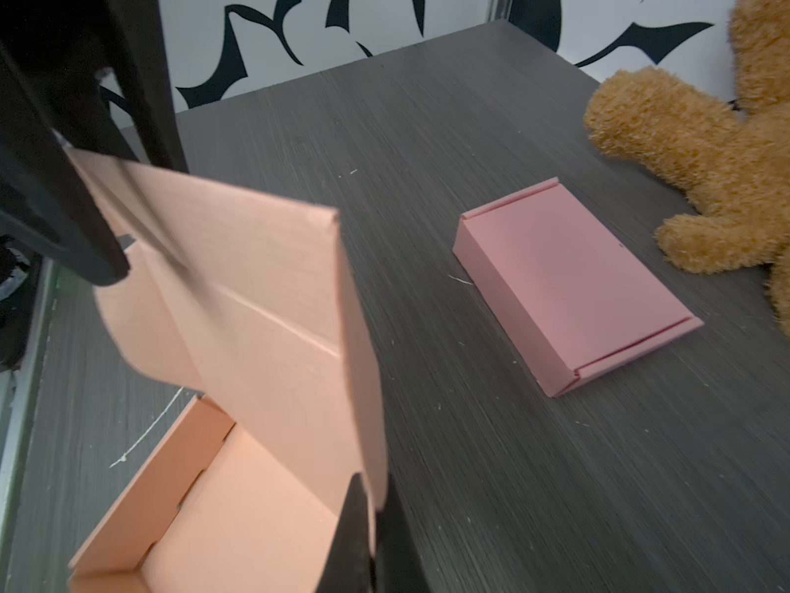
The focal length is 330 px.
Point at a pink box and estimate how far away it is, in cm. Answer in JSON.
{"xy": [585, 312], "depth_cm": 23.7}
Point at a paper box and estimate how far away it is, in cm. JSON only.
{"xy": [233, 316], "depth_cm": 10.5}
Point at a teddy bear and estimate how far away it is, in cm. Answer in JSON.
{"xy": [766, 163], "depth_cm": 26.8}
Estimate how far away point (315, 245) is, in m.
0.06
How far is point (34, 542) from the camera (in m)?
0.22
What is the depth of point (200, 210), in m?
0.08
